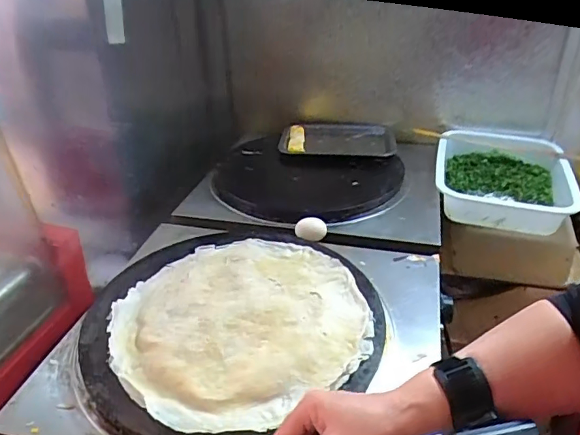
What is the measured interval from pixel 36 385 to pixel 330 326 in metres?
0.362

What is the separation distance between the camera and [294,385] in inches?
21.54

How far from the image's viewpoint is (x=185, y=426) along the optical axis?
51.1 centimetres

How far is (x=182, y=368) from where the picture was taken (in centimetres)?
56.7

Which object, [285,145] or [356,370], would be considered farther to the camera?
[285,145]

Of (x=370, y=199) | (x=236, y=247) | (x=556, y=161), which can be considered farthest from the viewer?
(x=556, y=161)

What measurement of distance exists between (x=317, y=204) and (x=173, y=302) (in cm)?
33.1

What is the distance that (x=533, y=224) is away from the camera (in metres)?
0.903

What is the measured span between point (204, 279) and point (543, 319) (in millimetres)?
436

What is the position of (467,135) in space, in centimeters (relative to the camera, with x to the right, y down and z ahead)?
(40.1, -18.5, 113.3)

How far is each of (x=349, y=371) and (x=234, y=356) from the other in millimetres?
134

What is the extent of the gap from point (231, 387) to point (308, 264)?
235mm

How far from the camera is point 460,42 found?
1.025 m

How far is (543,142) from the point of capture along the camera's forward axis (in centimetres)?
110.1

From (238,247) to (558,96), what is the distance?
30.85 inches

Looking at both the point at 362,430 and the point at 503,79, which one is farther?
the point at 503,79

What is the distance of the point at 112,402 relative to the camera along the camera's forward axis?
54.0 cm

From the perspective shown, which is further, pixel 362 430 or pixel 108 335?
pixel 108 335

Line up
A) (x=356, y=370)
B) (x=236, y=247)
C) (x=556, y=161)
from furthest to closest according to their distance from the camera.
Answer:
(x=556, y=161), (x=236, y=247), (x=356, y=370)

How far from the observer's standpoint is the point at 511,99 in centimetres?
109.5

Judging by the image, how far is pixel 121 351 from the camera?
59.5cm

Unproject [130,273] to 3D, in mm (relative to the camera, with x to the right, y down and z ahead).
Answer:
(-238, 85, 737)

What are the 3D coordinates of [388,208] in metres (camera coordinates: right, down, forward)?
(0.183, -0.016, 0.931)
